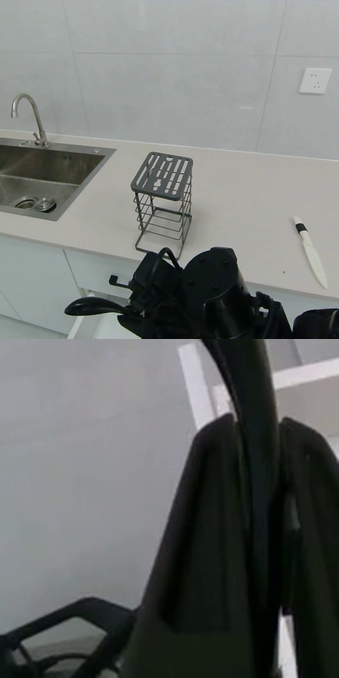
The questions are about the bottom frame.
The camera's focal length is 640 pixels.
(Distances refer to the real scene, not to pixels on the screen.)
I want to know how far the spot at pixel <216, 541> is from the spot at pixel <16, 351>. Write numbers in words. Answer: One hundred twenty-two centimetres
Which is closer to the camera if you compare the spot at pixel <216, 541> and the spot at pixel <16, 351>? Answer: The spot at pixel <216, 541>
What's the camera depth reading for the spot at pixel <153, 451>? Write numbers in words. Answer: One hundred twelve centimetres
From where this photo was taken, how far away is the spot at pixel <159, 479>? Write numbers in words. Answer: One hundred eleven centimetres
